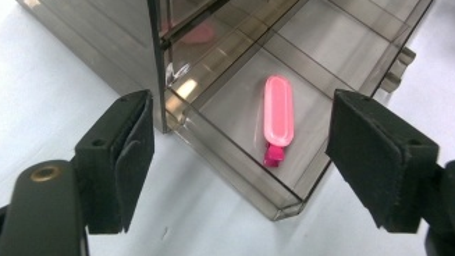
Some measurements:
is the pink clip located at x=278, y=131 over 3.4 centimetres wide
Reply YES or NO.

NO

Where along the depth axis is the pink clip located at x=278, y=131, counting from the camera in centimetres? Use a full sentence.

The estimated depth of the pink clip located at x=278, y=131 from the camera is 15.2 centimetres.

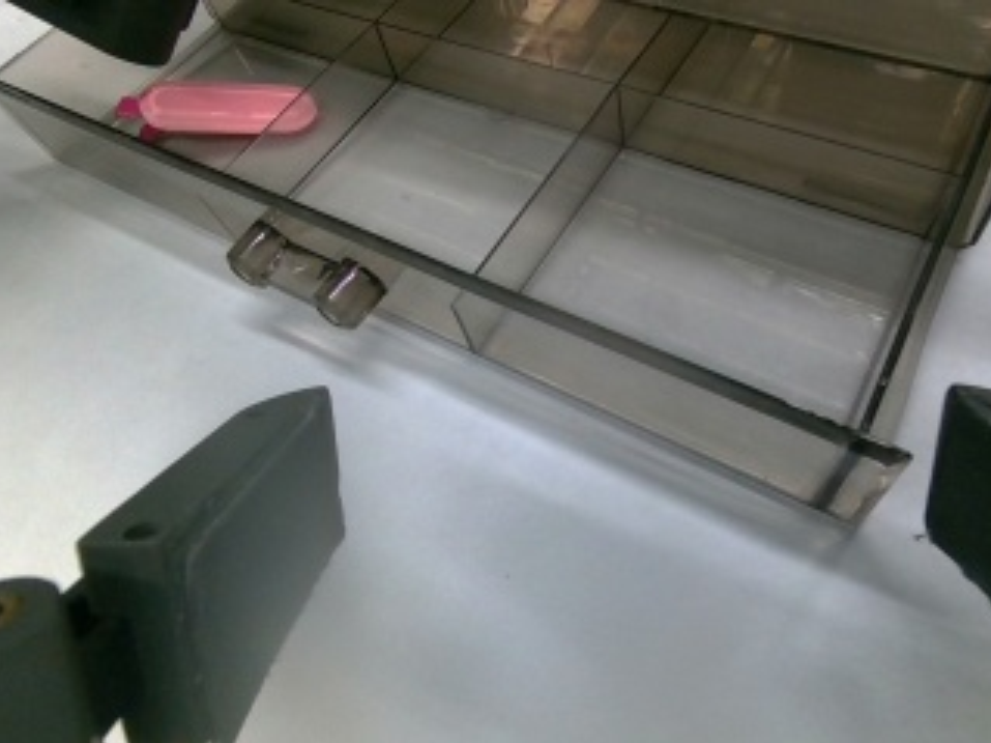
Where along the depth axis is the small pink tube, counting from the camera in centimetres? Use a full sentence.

The estimated depth of the small pink tube from the camera is 17.9 centimetres.

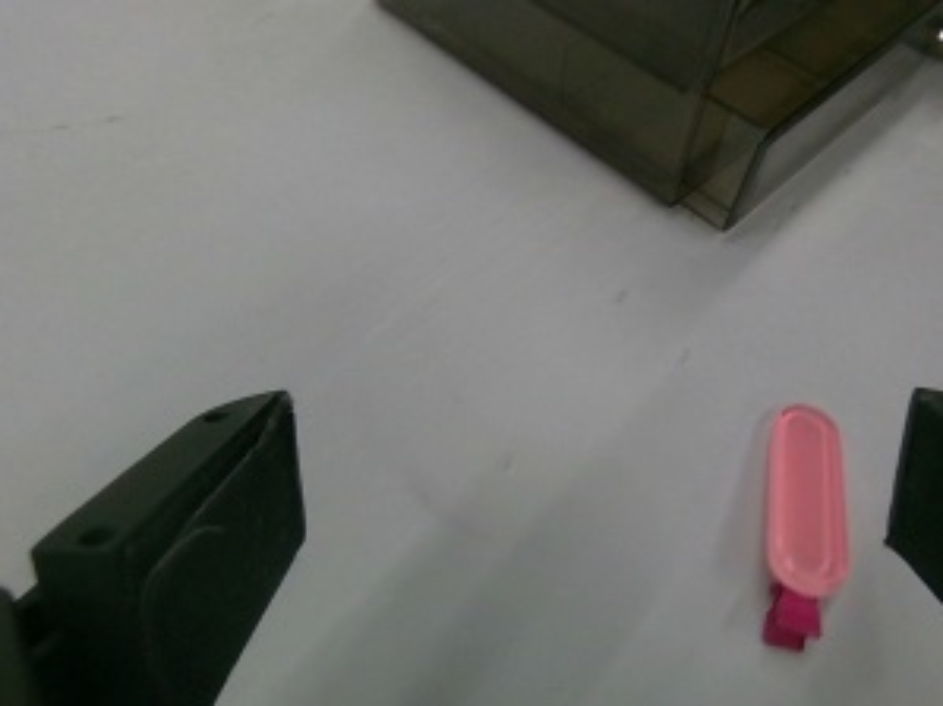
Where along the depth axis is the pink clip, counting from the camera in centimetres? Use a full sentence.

The estimated depth of the pink clip from the camera is 14.4 centimetres.

